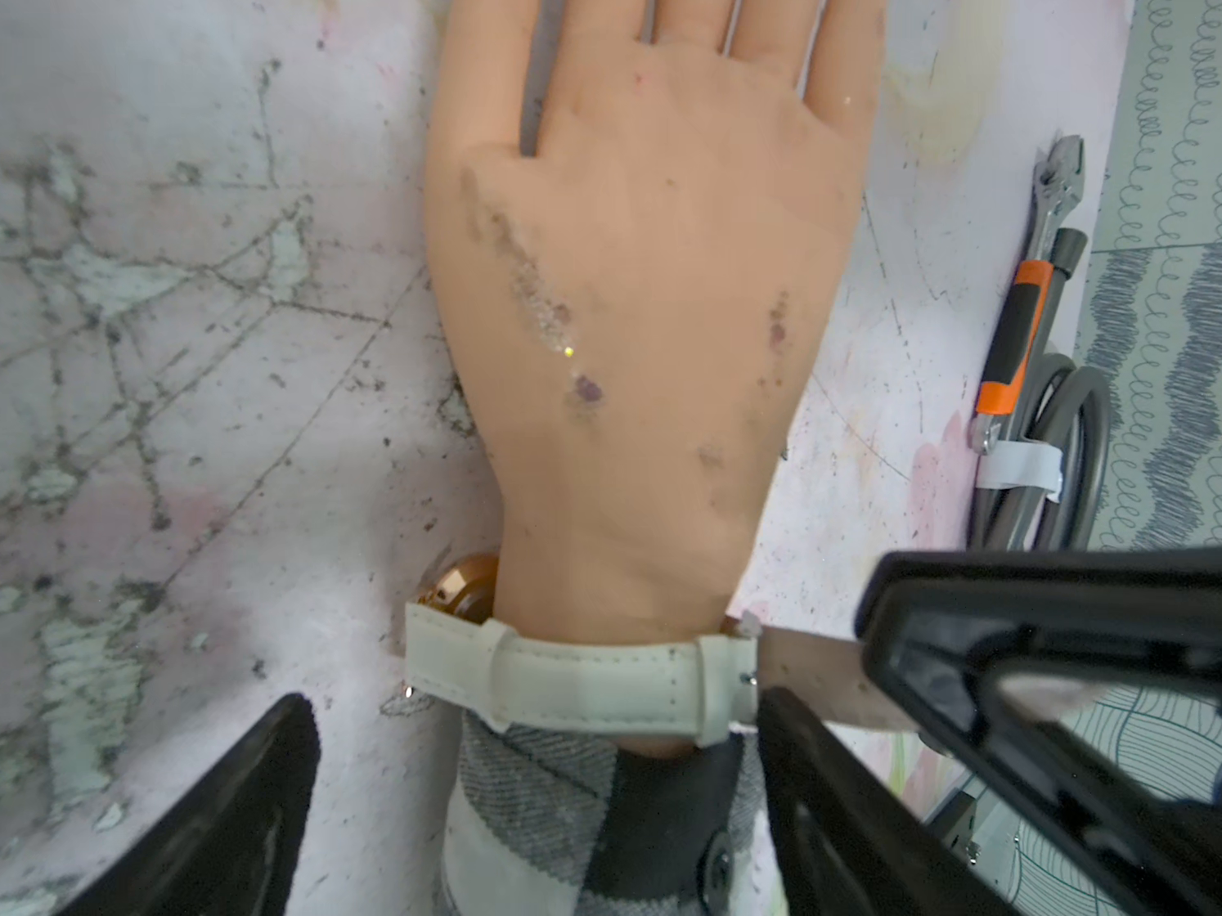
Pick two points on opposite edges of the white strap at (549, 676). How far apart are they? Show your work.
Physical size ≈ 6.4 cm
Edge pixels: (407, 662), (757, 697)
Size in the image = sqrt((757 - 407)^2 + (697 - 662)^2) = 352 px
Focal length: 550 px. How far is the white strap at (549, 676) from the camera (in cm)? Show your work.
Depth = focal length * physical size / size in the image = 550 * 6.4 / 352 = 10.0 cm
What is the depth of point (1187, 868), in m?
0.07
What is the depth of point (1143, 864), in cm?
6.6
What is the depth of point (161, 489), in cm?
9.2
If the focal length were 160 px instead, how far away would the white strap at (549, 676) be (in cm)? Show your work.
Depth = focal length * physical size / size in the image = 160 * 6.4 / 352 = 2.9 cm
